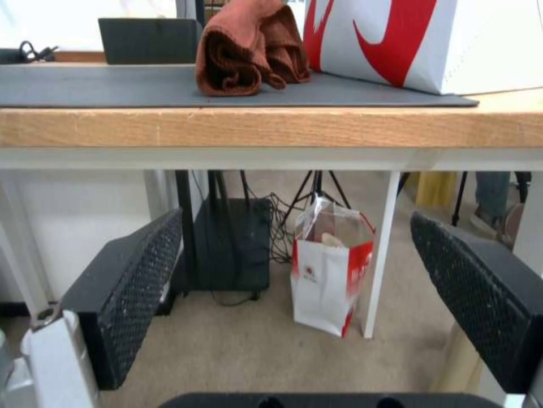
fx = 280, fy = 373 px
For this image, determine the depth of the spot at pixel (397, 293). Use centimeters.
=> 124.2 cm.
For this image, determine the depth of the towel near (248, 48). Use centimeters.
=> 24.7 cm.
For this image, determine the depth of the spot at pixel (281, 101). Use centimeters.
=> 24.5 cm.
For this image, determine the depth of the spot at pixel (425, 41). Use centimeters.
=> 27.7 cm.
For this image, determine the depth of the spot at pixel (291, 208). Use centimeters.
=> 164.0 cm.
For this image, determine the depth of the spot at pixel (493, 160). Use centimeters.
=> 25.1 cm.
